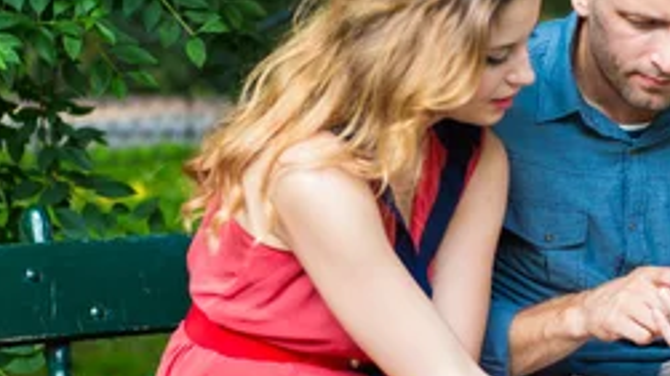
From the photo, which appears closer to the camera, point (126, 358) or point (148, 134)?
point (126, 358)

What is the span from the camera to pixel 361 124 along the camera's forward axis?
10.4ft

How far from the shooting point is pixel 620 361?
12.0 feet

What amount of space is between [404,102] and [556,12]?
15952mm

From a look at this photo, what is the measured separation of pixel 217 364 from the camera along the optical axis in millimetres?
3226

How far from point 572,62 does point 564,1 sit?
1568 cm

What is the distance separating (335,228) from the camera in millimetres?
3096

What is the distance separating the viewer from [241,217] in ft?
10.6

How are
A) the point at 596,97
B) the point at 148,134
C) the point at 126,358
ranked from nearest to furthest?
1. the point at 596,97
2. the point at 126,358
3. the point at 148,134

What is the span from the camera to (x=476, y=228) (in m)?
3.33

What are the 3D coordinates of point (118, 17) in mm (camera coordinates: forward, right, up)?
(4485, -462, 365)

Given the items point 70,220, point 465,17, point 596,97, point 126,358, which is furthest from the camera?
point 126,358

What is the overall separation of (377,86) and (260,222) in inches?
10.9

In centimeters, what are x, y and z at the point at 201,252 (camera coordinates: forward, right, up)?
(332, -21, -10)

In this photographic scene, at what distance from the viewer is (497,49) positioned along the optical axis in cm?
317

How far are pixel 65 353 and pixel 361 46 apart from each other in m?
1.16

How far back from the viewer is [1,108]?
4.64 meters

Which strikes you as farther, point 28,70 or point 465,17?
point 28,70

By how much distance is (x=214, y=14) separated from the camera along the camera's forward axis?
14.5 feet

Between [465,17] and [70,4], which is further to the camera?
[70,4]

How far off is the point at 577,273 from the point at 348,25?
76cm

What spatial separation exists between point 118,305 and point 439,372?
0.96 metres

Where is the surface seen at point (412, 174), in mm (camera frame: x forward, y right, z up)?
(3224, 119, 21)
